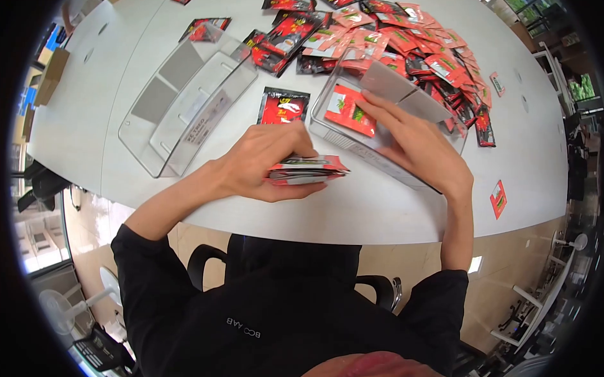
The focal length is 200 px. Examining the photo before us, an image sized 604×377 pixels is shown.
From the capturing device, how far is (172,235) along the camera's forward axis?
95.6cm

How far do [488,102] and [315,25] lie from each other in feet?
1.384

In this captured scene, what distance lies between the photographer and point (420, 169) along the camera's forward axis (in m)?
0.209

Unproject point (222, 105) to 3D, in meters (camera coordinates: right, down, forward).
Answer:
(-0.111, -0.111, 0.236)

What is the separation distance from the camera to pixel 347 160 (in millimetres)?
274

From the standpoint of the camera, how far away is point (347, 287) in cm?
46.6

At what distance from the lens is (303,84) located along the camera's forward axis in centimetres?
26.9

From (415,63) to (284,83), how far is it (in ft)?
0.760

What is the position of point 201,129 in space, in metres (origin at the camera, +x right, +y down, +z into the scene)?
(-0.136, -0.076, 0.232)

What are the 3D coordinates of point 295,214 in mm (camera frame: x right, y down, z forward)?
(-10, 37, 276)

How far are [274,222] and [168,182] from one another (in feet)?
0.584

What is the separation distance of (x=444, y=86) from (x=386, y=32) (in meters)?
0.145

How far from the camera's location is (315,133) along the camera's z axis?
0.888ft

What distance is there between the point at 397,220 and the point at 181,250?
1.154 m

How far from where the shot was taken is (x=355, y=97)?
26.4 centimetres

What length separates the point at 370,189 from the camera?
0.278m

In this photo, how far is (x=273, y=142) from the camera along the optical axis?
0.583 ft
